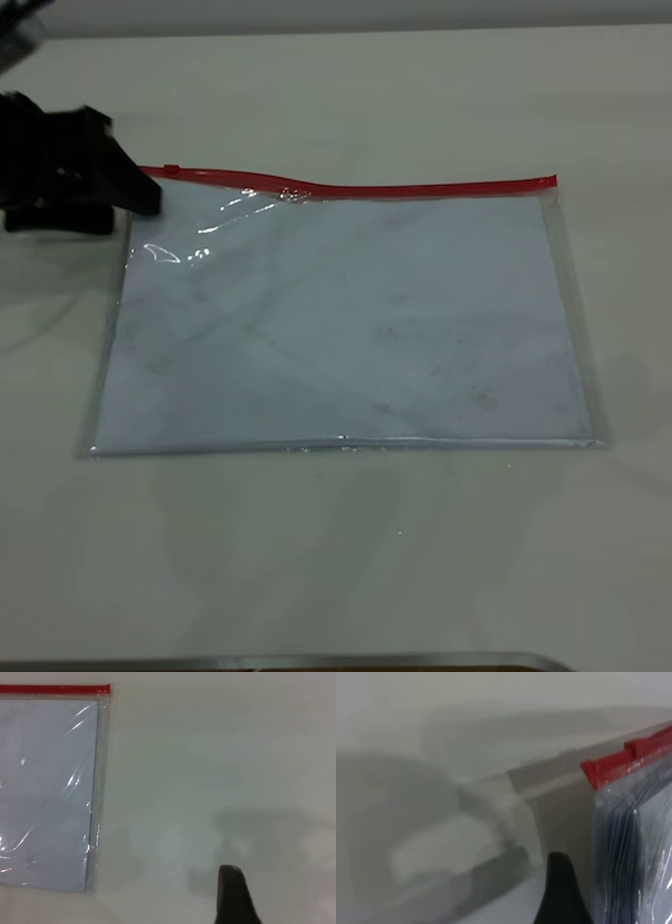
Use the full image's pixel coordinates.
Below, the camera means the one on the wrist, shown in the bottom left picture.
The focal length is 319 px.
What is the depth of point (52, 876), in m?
0.36
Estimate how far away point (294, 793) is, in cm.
35.0
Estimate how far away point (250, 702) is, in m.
0.36
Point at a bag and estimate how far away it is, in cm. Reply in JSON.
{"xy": [47, 787], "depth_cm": 37.3}
